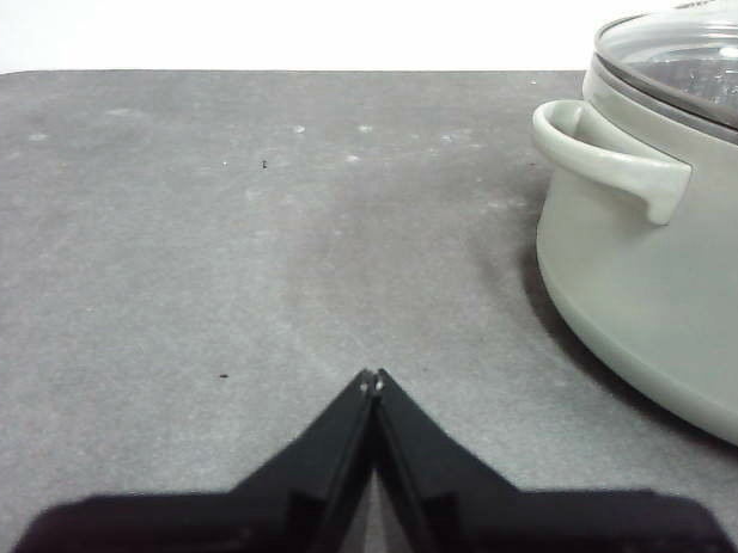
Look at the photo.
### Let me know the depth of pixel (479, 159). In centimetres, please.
48.7 centimetres or so.

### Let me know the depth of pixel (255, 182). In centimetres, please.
44.1 centimetres or so.

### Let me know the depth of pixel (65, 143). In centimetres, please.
49.5 centimetres or so.

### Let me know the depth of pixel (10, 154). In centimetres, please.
47.5 centimetres or so.

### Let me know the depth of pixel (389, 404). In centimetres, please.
11.0 centimetres or so.

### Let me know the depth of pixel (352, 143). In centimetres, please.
51.1 centimetres or so.

